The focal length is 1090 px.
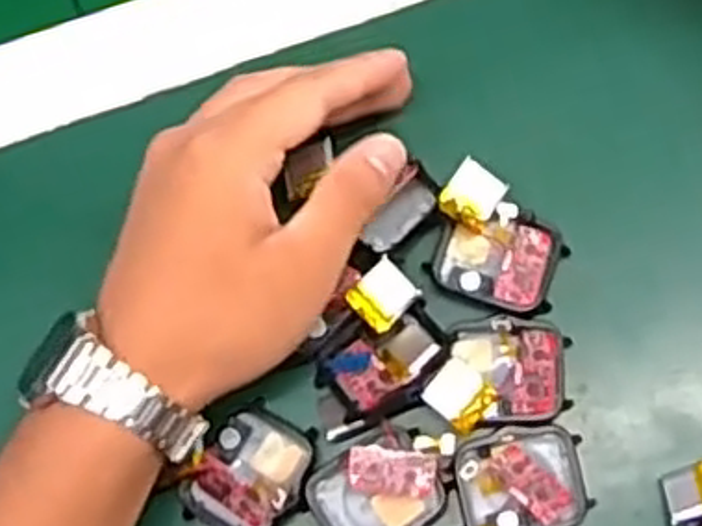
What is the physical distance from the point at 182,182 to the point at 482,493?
0.486 ft

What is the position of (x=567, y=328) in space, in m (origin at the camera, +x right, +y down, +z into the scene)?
(0.080, 0.024, 0.399)

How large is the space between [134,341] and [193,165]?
5.8 cm

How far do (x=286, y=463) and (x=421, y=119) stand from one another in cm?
13.8

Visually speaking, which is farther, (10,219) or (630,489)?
(10,219)

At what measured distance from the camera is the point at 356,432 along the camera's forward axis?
0.384 meters

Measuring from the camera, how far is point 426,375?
380mm

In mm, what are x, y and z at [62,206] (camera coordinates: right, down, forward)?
(-109, -21, 435)

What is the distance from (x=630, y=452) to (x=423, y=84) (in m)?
0.159

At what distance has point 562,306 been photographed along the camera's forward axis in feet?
1.319

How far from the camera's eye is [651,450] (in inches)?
15.02

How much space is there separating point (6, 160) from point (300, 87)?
134mm

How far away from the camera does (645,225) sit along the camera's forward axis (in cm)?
40.5

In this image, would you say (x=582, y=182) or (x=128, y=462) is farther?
(x=582, y=182)

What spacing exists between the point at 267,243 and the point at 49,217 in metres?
0.121

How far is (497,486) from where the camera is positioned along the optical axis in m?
0.383

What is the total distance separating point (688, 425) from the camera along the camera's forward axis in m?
0.382

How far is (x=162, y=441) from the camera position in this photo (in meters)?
0.350

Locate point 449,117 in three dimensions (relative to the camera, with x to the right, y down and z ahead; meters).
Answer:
(0.038, -0.055, 0.420)

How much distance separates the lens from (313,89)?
0.366 meters
